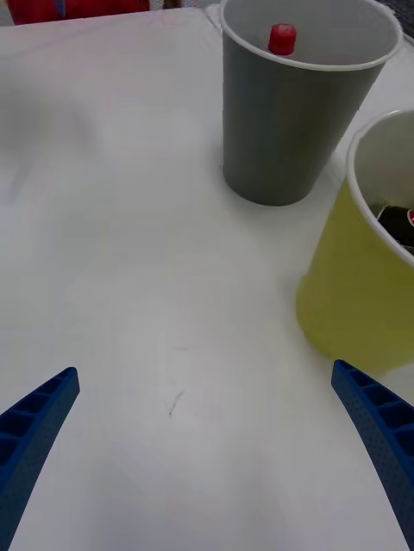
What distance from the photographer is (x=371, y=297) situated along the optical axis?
277mm

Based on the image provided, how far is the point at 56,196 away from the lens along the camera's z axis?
51.0cm

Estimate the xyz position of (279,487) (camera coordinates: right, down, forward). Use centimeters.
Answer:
(7.7, 21.2, 33.9)

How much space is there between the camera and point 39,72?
26.16 inches

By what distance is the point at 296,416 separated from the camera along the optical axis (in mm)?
375

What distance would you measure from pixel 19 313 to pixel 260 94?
38.5 centimetres

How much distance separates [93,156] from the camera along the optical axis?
559mm

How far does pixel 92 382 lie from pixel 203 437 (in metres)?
0.135

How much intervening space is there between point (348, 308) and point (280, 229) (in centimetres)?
21.9

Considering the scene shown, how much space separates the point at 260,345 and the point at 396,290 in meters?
0.195

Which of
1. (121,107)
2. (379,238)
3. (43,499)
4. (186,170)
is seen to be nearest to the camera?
(379,238)

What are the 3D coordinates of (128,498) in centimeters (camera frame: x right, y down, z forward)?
(-7.2, 21.4, 32.4)

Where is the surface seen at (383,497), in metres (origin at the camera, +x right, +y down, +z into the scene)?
(0.184, 0.224, 0.342)

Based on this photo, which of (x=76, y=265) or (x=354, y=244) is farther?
(x=76, y=265)

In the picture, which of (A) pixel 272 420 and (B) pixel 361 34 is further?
(B) pixel 361 34

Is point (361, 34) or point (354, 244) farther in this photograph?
point (361, 34)

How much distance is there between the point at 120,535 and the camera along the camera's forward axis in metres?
0.310

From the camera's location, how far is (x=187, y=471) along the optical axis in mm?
340

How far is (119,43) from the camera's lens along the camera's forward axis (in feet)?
2.442

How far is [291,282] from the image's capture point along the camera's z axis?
0.462 meters

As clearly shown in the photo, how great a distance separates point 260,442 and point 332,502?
88mm

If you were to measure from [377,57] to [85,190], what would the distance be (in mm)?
427

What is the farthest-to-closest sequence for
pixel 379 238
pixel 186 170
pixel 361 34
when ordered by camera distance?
pixel 186 170 → pixel 361 34 → pixel 379 238
